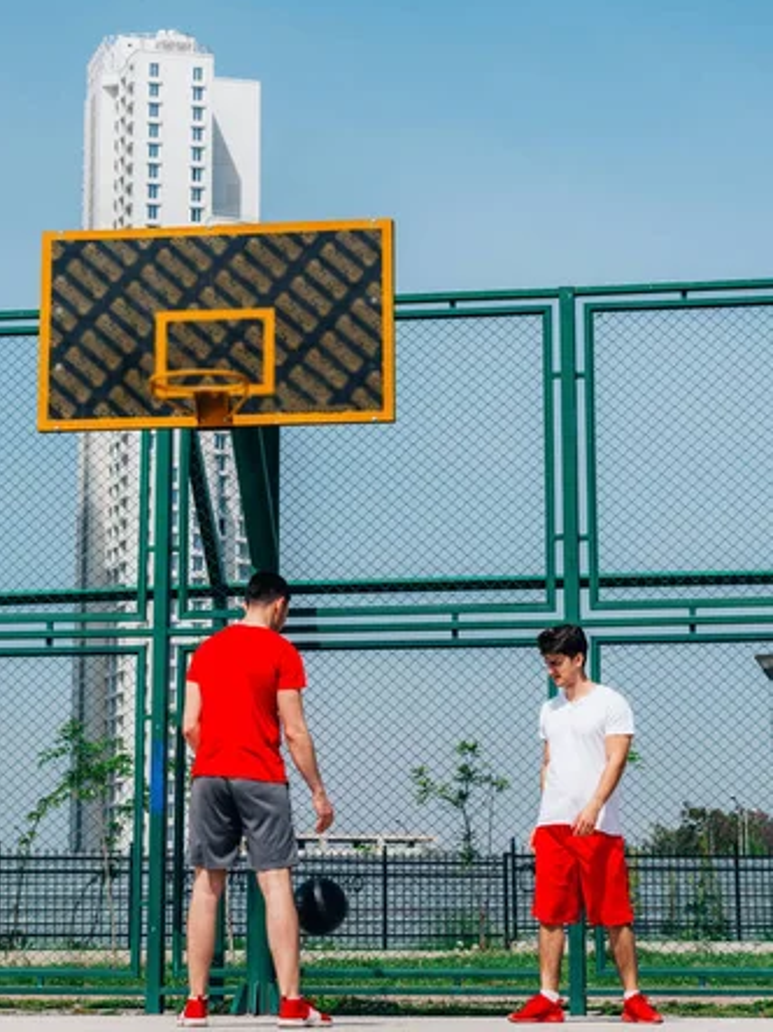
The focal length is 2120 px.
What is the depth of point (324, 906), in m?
9.727
